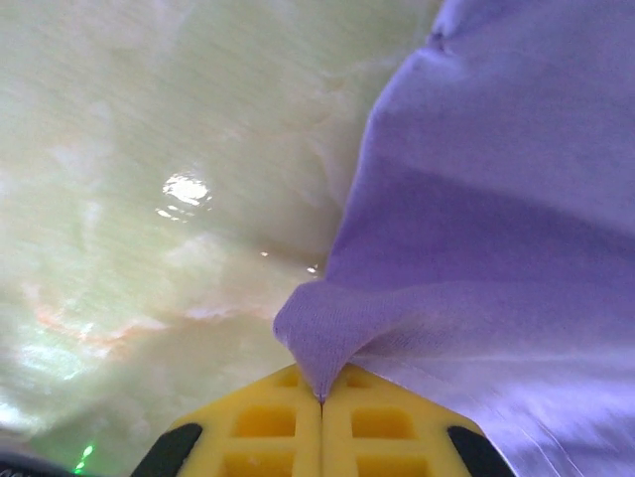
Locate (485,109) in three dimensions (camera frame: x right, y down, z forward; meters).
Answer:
(0.043, -0.033, 0.099)

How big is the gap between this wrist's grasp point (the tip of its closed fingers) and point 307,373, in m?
0.013

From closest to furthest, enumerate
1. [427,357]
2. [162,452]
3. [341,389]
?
1. [162,452]
2. [341,389]
3. [427,357]

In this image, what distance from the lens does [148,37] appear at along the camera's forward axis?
0.305ft

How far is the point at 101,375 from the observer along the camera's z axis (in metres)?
0.140

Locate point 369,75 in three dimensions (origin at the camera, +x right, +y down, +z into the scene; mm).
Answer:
(13, -40, 96)

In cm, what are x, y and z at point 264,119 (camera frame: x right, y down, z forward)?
(-1.4, -3.1, 10.1)

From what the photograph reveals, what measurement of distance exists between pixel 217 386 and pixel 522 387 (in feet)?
0.357

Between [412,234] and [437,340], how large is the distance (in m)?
0.033

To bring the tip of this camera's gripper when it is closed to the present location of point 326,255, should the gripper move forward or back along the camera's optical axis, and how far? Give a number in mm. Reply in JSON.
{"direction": "forward", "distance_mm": 22}

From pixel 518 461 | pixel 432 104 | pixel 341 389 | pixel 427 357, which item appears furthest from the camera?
pixel 518 461

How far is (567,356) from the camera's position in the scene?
12.8cm

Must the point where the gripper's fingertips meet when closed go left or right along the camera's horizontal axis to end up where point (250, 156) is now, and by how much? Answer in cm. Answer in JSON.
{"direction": "left", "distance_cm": 1.9}

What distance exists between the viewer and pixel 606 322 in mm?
121

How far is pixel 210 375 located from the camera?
13.9 centimetres

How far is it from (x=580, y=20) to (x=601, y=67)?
0.013 meters

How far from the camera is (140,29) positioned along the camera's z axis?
9.2cm

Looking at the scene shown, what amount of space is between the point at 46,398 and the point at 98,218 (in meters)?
0.083

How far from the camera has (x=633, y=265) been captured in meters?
0.116

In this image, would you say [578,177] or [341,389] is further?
[578,177]

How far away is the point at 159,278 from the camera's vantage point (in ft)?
0.400

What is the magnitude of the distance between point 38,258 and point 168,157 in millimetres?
56

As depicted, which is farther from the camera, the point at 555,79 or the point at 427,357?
the point at 427,357

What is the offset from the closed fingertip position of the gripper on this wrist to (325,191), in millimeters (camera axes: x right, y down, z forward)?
(1, -43, 14)

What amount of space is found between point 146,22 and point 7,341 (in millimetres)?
117

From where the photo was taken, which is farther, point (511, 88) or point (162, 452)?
point (511, 88)

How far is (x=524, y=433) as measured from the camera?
14.9 centimetres
